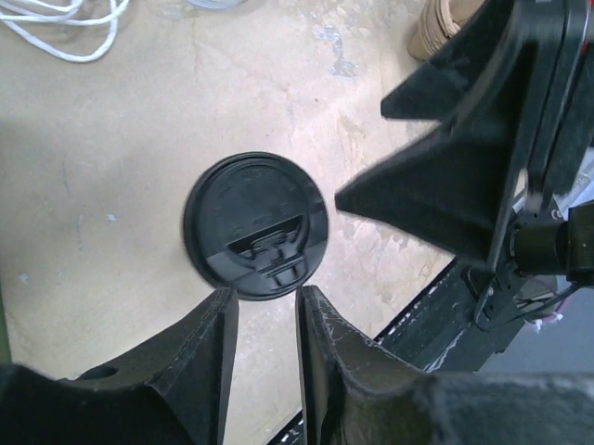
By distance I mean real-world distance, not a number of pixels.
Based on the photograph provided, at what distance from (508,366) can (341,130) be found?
1.126 feet

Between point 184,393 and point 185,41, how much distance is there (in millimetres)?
336

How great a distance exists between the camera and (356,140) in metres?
0.42

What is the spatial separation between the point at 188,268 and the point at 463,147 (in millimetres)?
241

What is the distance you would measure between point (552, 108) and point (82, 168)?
29.6 cm

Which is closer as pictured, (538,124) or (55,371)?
(538,124)

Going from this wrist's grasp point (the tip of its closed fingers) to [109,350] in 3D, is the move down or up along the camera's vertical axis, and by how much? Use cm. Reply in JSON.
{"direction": "down", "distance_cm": 7.0}

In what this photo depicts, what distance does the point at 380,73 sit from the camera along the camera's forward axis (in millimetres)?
439

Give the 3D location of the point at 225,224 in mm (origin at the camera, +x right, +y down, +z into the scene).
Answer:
(-39, 1, 219)

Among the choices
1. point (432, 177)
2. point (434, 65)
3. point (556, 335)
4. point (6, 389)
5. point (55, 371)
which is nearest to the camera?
point (6, 389)

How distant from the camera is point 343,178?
1.323 ft

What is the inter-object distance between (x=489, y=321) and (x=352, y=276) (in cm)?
19.2

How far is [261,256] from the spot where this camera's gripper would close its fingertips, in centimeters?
7.9

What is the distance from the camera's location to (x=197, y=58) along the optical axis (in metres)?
0.34

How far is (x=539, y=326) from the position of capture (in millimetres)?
507

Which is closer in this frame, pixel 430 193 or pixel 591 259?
pixel 430 193

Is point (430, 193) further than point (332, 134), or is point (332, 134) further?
point (332, 134)

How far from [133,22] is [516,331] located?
52.5cm

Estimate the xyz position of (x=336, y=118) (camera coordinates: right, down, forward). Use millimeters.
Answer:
(40, -106, 406)

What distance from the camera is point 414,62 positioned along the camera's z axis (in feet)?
1.52

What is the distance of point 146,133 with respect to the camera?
319 millimetres

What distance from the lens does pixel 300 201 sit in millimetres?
242

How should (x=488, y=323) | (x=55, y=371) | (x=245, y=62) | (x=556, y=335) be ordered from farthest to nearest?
(x=556, y=335) > (x=488, y=323) > (x=245, y=62) > (x=55, y=371)

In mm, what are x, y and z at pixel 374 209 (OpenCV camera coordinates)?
(37, -6, 193)

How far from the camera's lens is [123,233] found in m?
0.30

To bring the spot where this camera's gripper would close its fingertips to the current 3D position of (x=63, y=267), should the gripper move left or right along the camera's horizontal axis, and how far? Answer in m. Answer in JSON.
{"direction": "left", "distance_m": 0.159}

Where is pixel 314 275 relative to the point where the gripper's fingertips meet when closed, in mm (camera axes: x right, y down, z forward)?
(27, 24, 230)
